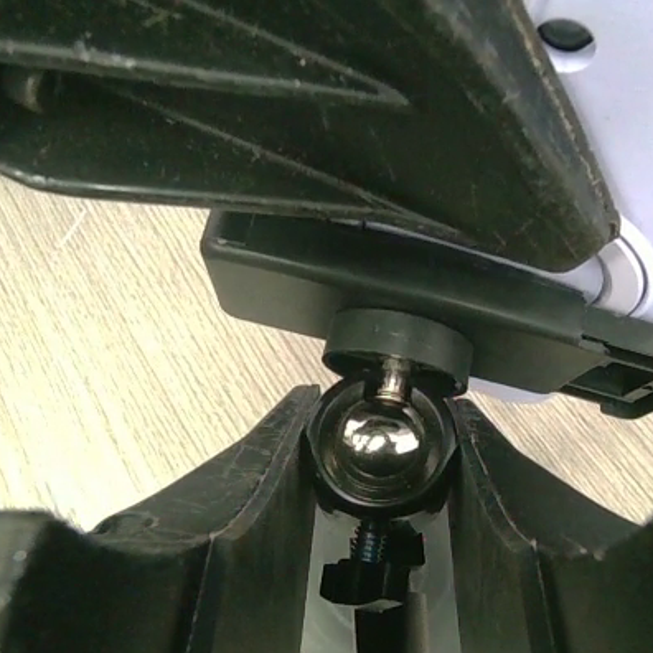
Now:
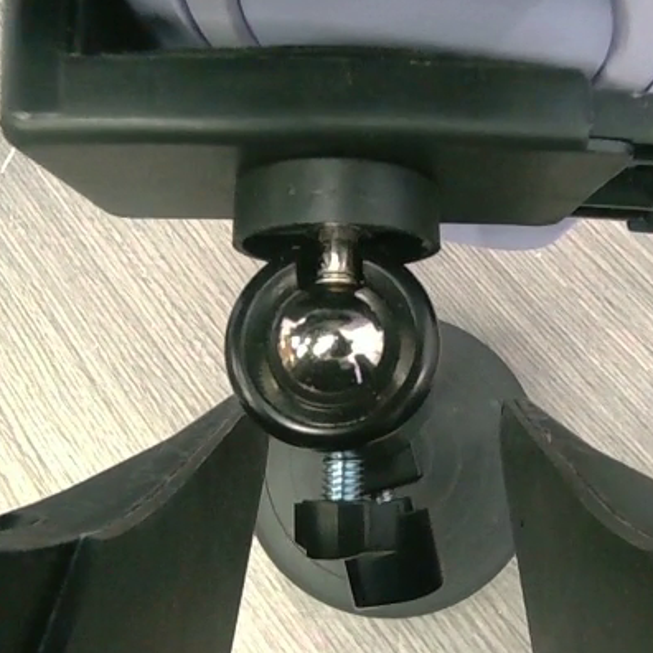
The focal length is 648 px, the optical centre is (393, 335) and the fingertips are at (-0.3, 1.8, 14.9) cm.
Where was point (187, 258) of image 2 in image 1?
[214, 341]
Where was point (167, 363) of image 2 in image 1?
[184, 432]
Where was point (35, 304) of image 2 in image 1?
[72, 366]
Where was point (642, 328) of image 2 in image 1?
[610, 445]
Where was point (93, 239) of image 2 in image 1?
[132, 315]
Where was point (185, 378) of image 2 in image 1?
[199, 447]
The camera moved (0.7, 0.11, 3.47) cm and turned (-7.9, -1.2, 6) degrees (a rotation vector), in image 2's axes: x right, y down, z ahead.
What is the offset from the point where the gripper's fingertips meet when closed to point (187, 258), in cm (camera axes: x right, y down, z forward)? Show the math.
Match in image 1: (214, 341)
Lens distortion: small
Without the rotation = (214, 341) rotated by (7.9, 1.2, -6) degrees = (224, 270)
Disparity in x = 224 − 187 = 37 px
Pixels from centre = 224 − 393 = -169 px
Depth = (focal length × move right − pixels from centre × move ahead) ÷ disparity = (648 × 0.7 − (-169) × 3.47) ÷ 37 = (453.6 − (-586.43)) ÷ 37 = 1040.03 ÷ 37 = 28.1 cm
Right of the camera = (x − centre x) × depth ÷ focal length = (187 − 393) × 28.1 ÷ 648 = -8.9 cm
Down from the camera = (y − centre y) × depth ÷ focal length = (258 − 335) × 28.1 ÷ 648 = -3.3 cm
Offset = (right, down, depth) − fingertips = (-8.9, -3.3, 28.1) − (-0.3, 1.8, 14.9) = (-8.6, -5.1, 13.2) cm
Between the fingers? no
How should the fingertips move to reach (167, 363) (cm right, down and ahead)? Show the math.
Match in image 1: (184, 432)
Lens distortion: small
Without the rotation = (184, 432) rotated by (7.9, 1.2, -6) degrees = (208, 362)
Disparity in x = 208 − 167 = 41 px
Pixels from centre = 208 − 393 = -185 px
Depth = (focal length × move right − pixels from centre × move ahead) ÷ disparity = (648 × 0.7 − (-185) × 3.47) ÷ 41 = (453.6 − (-641.95)) ÷ 41 = 1095.55 ÷ 41 = 26.7 cm
Right of the camera = (x − centre x) × depth ÷ focal length = (167 − 393) × 26.7 ÷ 648 = -9.3 cm
Down from the camera = (y − centre y) × depth ÷ focal length = (363 − 335) × 26.7 ÷ 648 = 1.2 cm
Offset = (right, down, depth) − fingertips = (-9.3, 1.2, 26.7) − (-0.3, 1.8, 14.9) = (-9.0, -0.6, 11.8) cm
Between the fingers? no
